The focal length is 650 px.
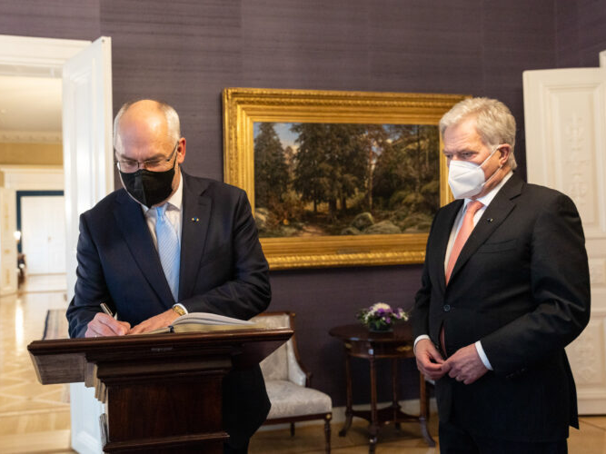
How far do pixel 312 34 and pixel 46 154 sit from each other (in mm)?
12832

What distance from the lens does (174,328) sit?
1.54m

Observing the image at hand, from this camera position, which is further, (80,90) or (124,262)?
(80,90)

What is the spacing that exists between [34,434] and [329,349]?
7.69 ft

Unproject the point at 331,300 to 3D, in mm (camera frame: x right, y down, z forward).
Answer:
(223, 577, 5086)

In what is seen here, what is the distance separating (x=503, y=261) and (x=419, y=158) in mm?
3296

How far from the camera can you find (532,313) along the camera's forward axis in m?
2.00

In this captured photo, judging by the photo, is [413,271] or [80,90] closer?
[80,90]

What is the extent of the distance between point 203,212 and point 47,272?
20.9m

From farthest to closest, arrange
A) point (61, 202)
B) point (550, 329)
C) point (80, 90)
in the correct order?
point (61, 202), point (80, 90), point (550, 329)

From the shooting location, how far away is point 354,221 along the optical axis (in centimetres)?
512

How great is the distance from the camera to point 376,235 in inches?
203

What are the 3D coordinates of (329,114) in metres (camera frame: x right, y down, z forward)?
(0.21, -0.88, 5.03)

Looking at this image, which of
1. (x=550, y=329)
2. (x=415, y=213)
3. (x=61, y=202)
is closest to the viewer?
(x=550, y=329)

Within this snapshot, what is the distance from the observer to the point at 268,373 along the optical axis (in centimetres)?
465

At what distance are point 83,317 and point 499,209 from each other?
1364mm

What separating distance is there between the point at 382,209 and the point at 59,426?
3.10 metres

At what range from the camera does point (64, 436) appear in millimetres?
4897

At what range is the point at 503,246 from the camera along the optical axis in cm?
207

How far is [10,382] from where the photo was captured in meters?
6.68

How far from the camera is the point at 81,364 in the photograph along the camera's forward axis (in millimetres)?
1511

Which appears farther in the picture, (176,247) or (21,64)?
(21,64)

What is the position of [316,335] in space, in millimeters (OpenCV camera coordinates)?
(107, 852, 5061)
